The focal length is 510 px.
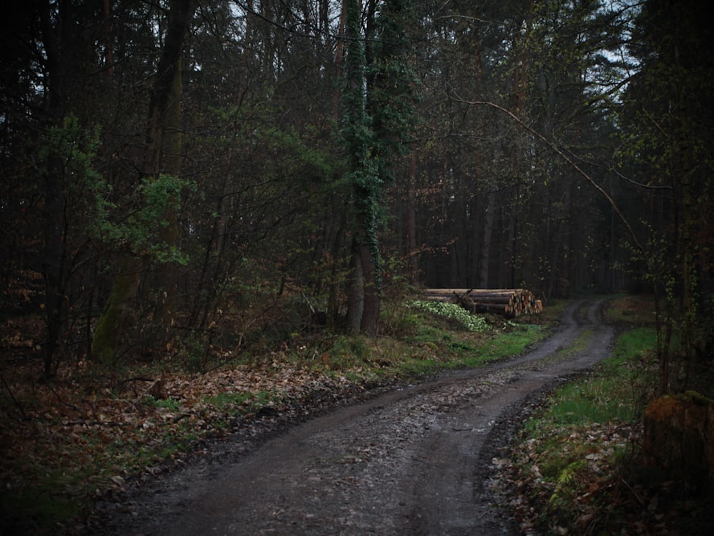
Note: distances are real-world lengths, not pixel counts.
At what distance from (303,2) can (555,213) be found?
26.4m

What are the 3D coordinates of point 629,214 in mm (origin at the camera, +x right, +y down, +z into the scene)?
(22964, -4538, 43202)

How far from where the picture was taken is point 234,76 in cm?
1667

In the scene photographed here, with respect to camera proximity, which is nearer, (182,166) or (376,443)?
(376,443)

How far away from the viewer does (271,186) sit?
13.9 metres

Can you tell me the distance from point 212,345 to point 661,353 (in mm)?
9718

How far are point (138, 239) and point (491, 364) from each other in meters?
10.8

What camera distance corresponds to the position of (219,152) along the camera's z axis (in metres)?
13.3

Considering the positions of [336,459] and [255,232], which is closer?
[336,459]

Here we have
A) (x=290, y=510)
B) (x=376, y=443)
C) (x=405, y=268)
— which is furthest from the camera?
(x=405, y=268)

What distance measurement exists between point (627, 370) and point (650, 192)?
5839mm

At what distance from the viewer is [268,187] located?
13.9 m

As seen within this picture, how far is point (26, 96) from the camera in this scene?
921cm

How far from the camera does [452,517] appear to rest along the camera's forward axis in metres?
5.17

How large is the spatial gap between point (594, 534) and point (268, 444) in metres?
4.44

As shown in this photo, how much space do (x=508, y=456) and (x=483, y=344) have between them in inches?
448

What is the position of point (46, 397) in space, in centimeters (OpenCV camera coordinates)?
(-443, 185, 732)

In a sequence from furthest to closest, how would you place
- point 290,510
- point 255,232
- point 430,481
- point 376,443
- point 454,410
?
point 255,232
point 454,410
point 376,443
point 430,481
point 290,510

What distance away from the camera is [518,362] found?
50.2 ft

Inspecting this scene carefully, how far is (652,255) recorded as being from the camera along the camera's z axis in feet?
20.4

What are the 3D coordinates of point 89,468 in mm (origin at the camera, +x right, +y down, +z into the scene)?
(-2979, 2237, 5709)

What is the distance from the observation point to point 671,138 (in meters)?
6.11

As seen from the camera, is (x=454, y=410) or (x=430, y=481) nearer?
(x=430, y=481)
